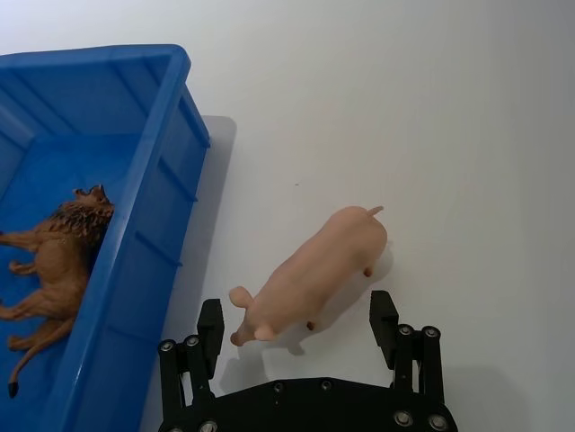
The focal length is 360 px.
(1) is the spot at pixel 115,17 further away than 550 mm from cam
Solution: No
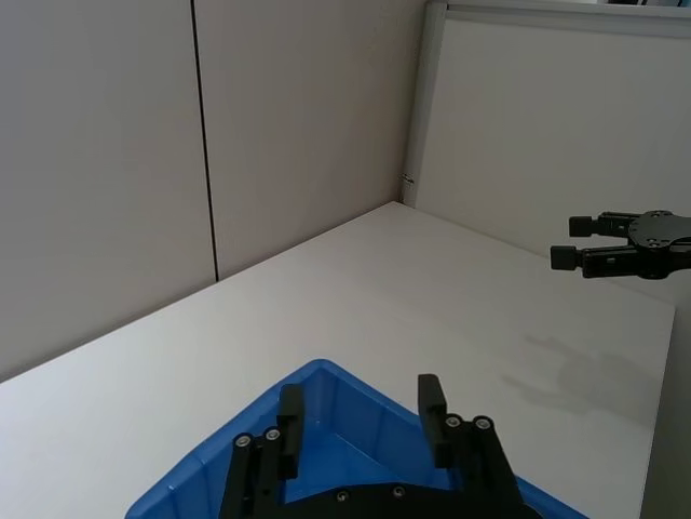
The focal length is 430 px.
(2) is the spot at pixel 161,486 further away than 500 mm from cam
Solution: No
